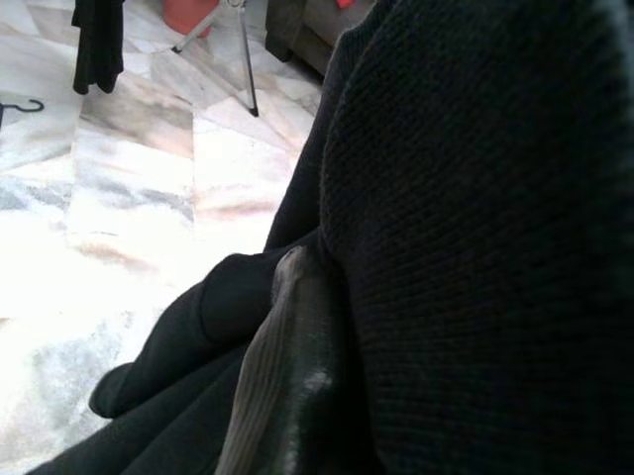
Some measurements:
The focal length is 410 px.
By my estimate, the point at (402,291) is 58 millimeters from the camera.
Between the point at (138,157) and the point at (213,319), the lens is nearest to the point at (213,319).
Relative to the camera, the point at (173,122) sits at a depth of 1221 millimeters.
The point at (137,192) is at a depth of 997 millimeters.
The point at (554,28) has a depth from the camera of 57 millimeters.
Relative to the camera, the point at (113,120) sits at a depth of 1116 millimeters.
A string stretched from the point at (113,120) to the point at (554,28) would measure 1270 millimeters.
